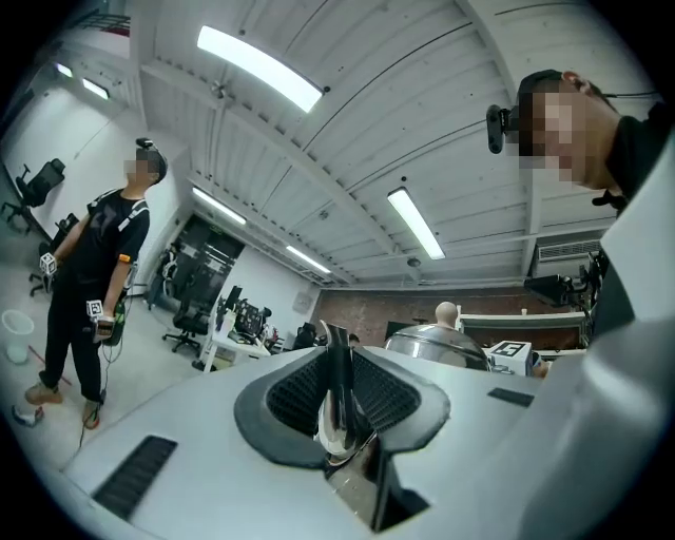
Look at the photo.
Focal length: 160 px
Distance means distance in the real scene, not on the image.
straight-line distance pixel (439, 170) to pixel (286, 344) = 5.58 metres
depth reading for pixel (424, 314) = 2.99 metres
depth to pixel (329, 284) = 5.31 metres
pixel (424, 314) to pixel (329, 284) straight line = 3.14 metres
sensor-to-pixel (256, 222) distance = 3.21 metres
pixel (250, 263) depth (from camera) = 4.49 metres
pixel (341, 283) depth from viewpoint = 5.09 metres
